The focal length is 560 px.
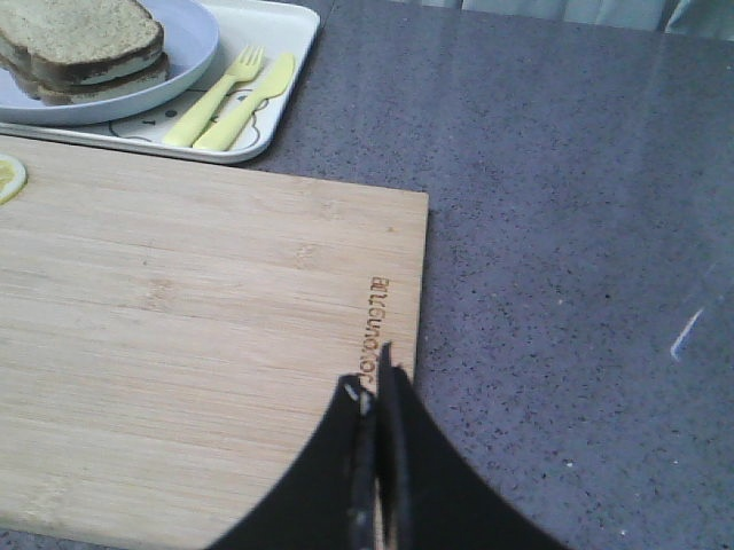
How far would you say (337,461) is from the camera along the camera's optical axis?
0.081 metres

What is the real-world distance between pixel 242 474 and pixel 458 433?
0.106m

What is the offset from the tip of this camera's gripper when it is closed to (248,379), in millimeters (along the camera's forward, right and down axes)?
(160, -59, 26)

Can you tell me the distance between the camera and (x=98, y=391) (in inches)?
10.53

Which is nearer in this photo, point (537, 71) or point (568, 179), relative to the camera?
point (568, 179)

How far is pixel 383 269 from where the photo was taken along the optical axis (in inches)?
13.10

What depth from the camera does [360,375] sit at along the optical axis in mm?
281

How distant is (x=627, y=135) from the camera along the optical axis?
0.486 metres

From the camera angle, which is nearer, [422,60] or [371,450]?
[371,450]

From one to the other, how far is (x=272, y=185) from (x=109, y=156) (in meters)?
0.114

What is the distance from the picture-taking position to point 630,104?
523mm

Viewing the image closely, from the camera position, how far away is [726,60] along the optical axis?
23.78 inches

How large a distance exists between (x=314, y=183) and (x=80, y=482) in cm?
22.2

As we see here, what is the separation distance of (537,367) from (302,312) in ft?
0.437

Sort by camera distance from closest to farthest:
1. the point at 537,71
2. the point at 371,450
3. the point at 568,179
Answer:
the point at 371,450, the point at 568,179, the point at 537,71

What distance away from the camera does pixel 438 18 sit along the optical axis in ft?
2.062

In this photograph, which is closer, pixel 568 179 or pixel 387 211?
pixel 387 211

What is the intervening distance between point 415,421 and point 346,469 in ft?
0.055

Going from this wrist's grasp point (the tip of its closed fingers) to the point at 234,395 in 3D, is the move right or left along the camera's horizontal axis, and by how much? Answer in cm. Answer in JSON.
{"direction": "left", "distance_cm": 6.4}

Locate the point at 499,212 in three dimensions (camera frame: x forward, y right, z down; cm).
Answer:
(40.3, 9.7, -3.5)

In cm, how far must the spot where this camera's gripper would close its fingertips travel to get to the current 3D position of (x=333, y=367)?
17.0

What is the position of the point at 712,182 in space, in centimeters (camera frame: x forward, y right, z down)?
(44.7, 27.4, -6.2)

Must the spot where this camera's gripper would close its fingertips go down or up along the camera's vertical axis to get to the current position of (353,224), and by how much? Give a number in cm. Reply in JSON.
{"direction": "up", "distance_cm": 5.6}

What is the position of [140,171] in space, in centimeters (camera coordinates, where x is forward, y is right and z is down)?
(38.0, -14.9, -6.1)

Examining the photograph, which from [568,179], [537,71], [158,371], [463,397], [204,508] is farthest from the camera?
[537,71]

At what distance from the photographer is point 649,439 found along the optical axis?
0.288 meters

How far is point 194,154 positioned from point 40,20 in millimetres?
160
